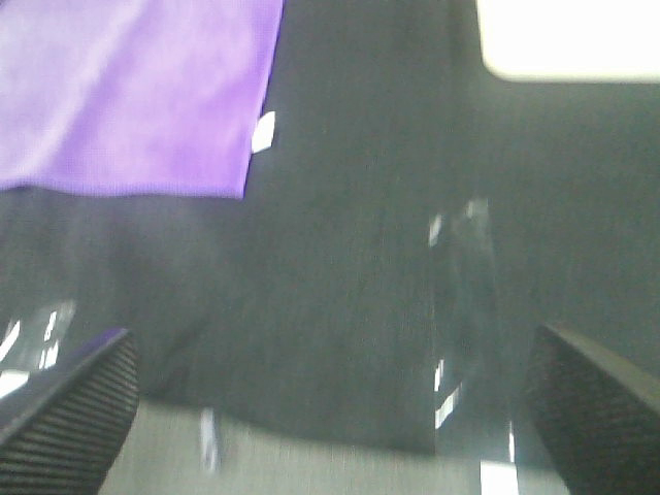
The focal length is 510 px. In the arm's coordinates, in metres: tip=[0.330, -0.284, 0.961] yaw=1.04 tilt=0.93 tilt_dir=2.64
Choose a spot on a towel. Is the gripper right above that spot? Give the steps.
Towel: at (133, 94)
Spot straight below the gripper: (335, 481)
Gap right in the picture ≈ -0.181 m
Gap up in the picture ≈ 0.322 m
Picture right, in the arm's axes = (cos(yaw), sin(yaw)) = (cos(1.04), sin(1.04)) = (0.506, 0.862)
Picture up, in the arm's axes = (-sin(yaw), cos(yaw)) = (-0.862, 0.506)
Move = gap right * picture right + gap up * picture up = -0.181 * (0.506, 0.862) + 0.322 * (-0.862, 0.506) = (-0.369, 0.007) m
New position = tip + move = (0.330, -0.284) + (-0.369, 0.007) = (-0.039, -0.277) m
Length of the move = sqrt((-0.369)^2 + 0.007^2) = 0.369 m
Lined up (within 0.02 m)? 0.369 >= 0.02, so no
